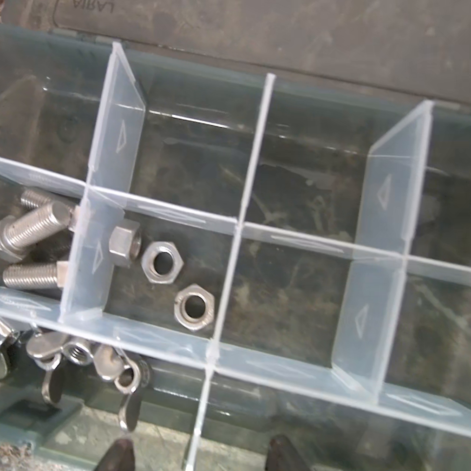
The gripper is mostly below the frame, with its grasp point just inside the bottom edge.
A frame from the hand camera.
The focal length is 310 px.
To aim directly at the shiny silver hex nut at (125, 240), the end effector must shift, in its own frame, up.
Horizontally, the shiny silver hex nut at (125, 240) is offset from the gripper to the left.
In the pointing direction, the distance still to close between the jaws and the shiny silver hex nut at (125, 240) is 10.4 cm.
